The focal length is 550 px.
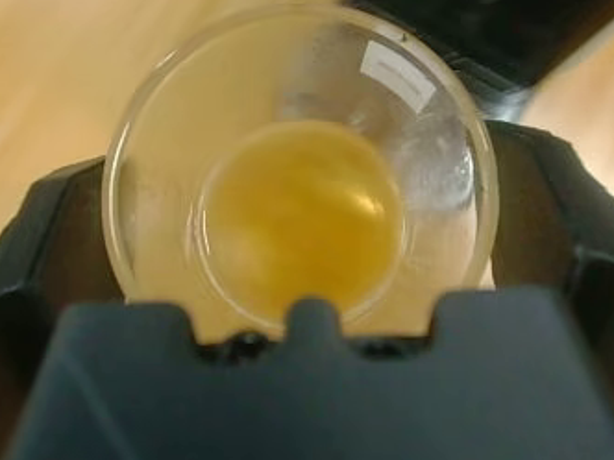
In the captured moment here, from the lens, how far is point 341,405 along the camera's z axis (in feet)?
0.161

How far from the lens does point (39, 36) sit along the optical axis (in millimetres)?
237

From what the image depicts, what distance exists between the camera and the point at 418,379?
0.051 meters

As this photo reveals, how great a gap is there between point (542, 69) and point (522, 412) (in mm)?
183

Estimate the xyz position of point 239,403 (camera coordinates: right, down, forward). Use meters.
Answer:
(-0.006, 0.015, 0.050)

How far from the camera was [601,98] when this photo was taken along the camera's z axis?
0.784 ft

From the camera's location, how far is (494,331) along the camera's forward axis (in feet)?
0.179

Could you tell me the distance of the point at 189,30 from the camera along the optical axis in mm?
238

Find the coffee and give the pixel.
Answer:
(300,218)

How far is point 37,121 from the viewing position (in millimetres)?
233

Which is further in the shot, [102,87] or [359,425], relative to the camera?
[102,87]

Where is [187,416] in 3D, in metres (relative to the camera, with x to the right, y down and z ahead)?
(-0.010, 0.016, 0.049)

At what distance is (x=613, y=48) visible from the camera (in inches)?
9.51

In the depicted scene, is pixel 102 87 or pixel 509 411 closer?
pixel 509 411

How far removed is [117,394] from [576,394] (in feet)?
0.133

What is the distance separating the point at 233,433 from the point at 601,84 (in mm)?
249
